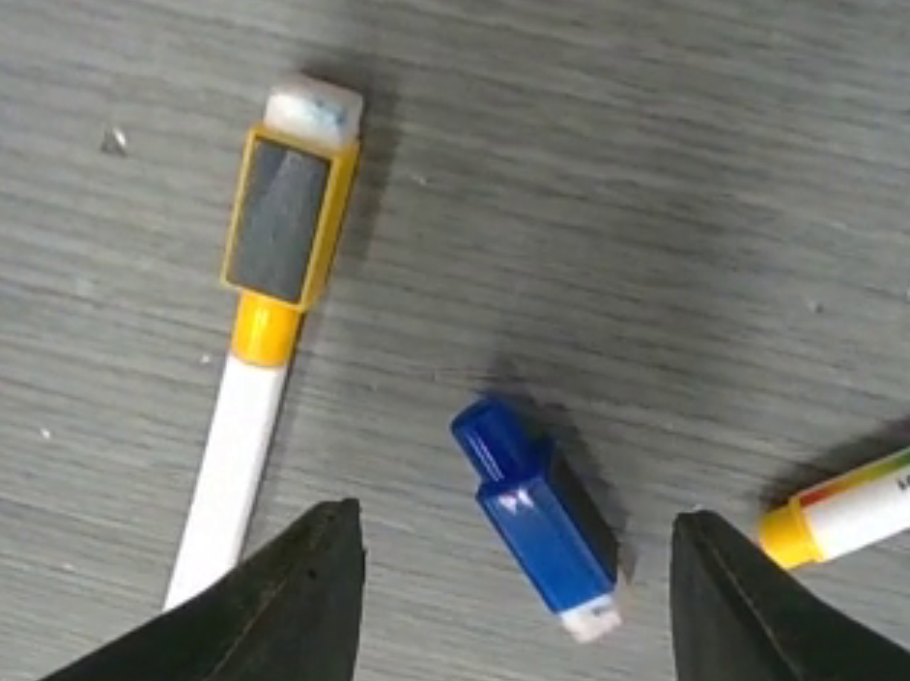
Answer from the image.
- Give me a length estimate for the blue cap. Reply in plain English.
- Based on the photo, the length of the blue cap is estimated at 1.4 inches.
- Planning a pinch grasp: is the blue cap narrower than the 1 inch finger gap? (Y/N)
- Y
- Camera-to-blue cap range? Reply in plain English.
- The estimated depth of the blue cap from the camera is 6.5 inches.
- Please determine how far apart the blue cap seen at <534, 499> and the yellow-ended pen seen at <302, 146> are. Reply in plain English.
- Between the blue cap seen at <534, 499> and the yellow-ended pen seen at <302, 146>, the distance is 2.3 inches.
